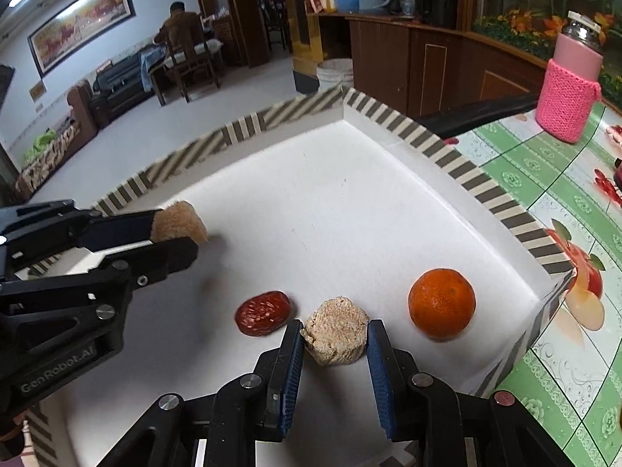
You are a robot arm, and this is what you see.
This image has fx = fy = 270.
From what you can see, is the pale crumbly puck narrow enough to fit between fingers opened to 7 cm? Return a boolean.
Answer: True
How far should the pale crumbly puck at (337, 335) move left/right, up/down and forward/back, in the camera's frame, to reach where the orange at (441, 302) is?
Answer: Right: 4.5 cm; up: 1.4 cm; back: 0.3 cm
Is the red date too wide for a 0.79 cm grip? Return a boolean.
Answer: True
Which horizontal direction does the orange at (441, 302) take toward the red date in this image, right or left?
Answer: Left
